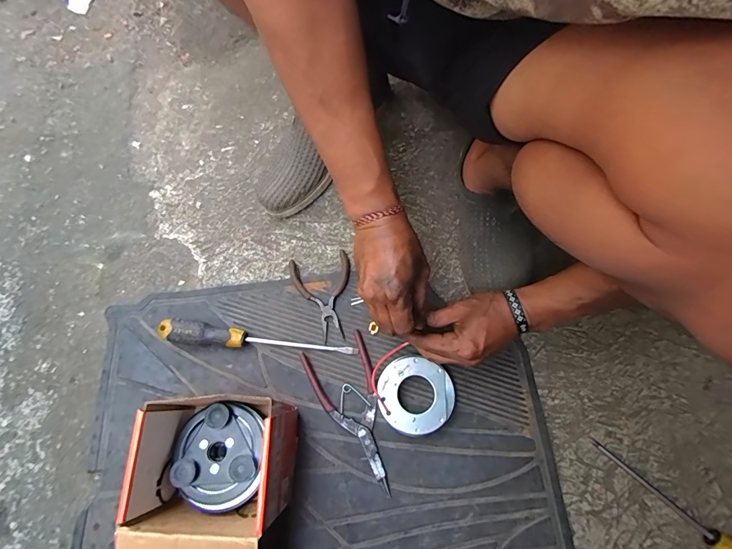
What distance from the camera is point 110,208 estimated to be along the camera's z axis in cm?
61.5

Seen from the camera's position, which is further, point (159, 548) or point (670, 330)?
point (670, 330)

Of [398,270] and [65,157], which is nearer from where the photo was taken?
[398,270]

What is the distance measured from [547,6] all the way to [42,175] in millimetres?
777

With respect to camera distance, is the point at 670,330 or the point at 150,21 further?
the point at 150,21

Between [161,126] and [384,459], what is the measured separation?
0.659 meters

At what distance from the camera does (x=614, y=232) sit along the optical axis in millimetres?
196

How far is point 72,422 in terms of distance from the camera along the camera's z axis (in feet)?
1.610

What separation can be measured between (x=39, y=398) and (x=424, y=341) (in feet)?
1.675

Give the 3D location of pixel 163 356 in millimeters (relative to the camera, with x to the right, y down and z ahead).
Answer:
(-274, 111, 518)

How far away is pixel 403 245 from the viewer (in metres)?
0.374

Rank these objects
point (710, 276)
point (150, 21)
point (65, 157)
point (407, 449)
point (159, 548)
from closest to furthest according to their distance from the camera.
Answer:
point (710, 276) → point (159, 548) → point (407, 449) → point (65, 157) → point (150, 21)

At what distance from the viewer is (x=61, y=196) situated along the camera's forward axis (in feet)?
2.065

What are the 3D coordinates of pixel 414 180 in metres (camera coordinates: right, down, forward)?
(0.072, -0.141, 0.572)

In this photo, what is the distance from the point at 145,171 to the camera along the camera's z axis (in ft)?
2.115

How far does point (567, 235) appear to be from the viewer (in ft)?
0.765

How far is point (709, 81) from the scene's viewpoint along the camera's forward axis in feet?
0.473

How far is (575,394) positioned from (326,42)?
0.488m

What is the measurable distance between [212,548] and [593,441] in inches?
17.31

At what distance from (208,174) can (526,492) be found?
25.33 inches

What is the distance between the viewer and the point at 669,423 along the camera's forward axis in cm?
48.2

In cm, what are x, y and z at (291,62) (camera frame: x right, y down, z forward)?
(-5.7, -16.1, 29.1)

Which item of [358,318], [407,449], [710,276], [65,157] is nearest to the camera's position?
[710,276]
